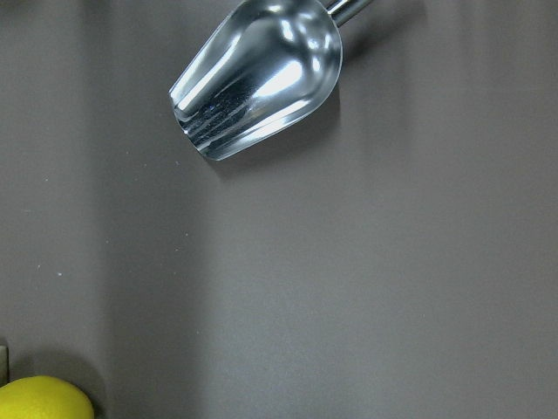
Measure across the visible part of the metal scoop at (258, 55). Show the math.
Physical size ~ 10.1 cm
Edge pixels: (219, 25), (321, 104)
Size in the image = sqrt((321 - 219)**2 + (104 - 25)**2) = 129 px
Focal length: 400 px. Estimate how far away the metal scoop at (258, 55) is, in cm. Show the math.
Distance from the camera = focal length * physical size / size in the image = 400 * 10.1 / 129 = 31.3 cm
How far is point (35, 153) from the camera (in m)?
0.36
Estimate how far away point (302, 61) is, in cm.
32.4
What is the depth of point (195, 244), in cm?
35.8
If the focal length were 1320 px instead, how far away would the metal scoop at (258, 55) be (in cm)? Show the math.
Distance from the camera = focal length * physical size / size in the image = 1320 * 10.1 / 129 = 103.3 cm
